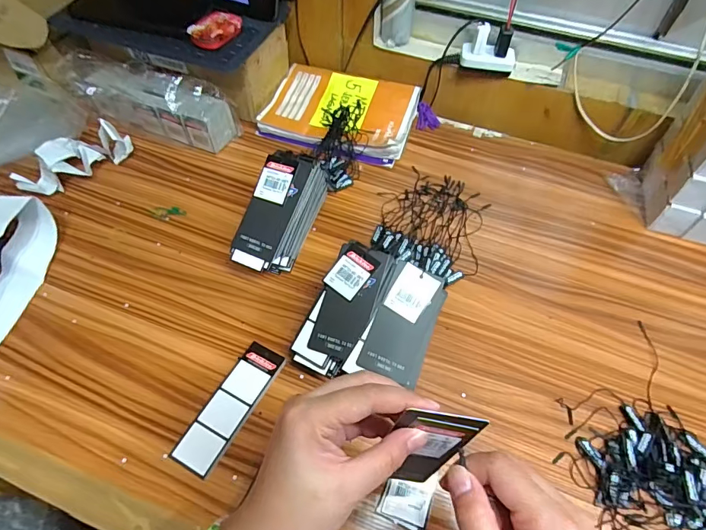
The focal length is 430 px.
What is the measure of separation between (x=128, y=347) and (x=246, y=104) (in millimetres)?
356

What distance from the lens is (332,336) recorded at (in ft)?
1.32

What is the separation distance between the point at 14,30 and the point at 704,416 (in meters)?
0.86

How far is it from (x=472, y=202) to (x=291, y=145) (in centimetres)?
25.5

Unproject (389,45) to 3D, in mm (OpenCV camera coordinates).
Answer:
(53, -314, 610)

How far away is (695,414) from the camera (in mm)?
396

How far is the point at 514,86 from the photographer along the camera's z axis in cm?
58.5

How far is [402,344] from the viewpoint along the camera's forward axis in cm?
39.8

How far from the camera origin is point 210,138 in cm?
55.7

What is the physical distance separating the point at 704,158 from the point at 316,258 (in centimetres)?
42.7

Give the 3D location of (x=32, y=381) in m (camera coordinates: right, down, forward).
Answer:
(-0.300, 0.108, 0.404)

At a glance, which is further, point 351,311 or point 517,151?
point 517,151

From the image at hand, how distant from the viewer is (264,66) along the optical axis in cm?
58.6

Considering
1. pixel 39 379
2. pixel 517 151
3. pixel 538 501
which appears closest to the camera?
pixel 538 501

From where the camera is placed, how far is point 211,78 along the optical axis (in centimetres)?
57.1

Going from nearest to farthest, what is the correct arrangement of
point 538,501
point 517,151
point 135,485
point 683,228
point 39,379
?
point 538,501, point 135,485, point 39,379, point 683,228, point 517,151

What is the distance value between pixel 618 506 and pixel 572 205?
34.7 cm

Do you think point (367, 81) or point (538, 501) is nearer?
point (538, 501)

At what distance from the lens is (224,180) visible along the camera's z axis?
0.57 meters

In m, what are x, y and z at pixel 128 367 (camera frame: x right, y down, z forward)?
(-0.216, 0.099, 0.416)

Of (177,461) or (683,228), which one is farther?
(683,228)

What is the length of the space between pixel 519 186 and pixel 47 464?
0.59 metres

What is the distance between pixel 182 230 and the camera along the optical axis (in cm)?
51.2
